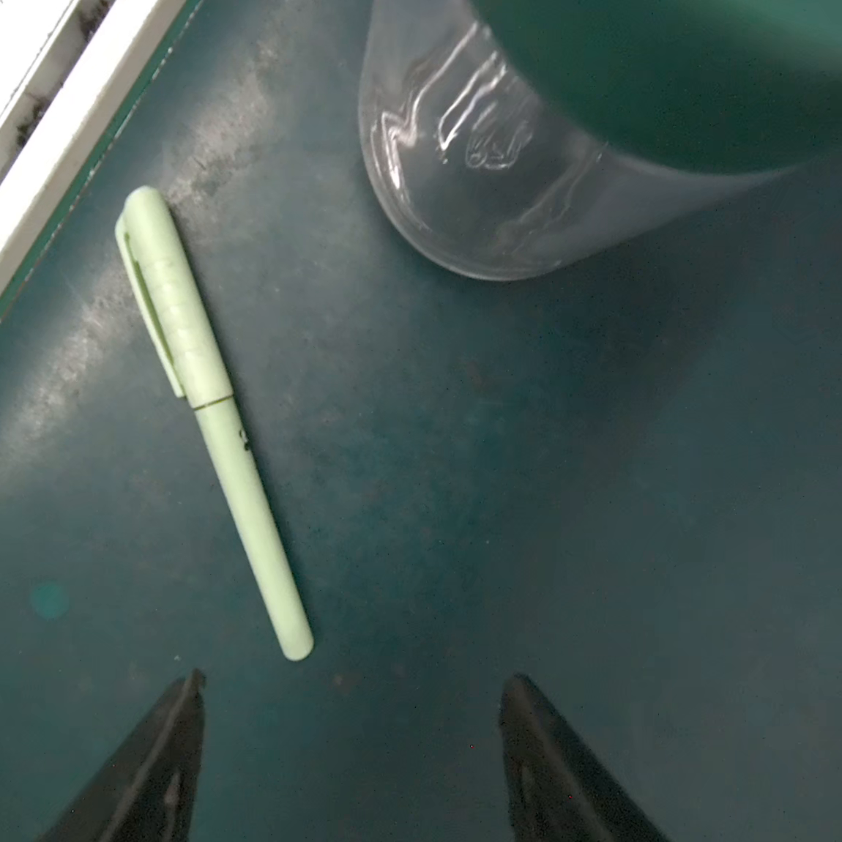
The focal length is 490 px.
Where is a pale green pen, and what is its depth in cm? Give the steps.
Location: (148, 239)
Edge pixels: (131, 193), (297, 659)
Size in the image = √((297 − 131)² + (659 − 193)²) = 495 px
Actual size ≈ 14.1 cm
Distance = focal length × actual size / size in the image = 490 × 14.1 / 495 = 14.0 cm
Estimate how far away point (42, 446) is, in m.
0.152
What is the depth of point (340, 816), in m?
0.173
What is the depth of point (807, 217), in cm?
16.7
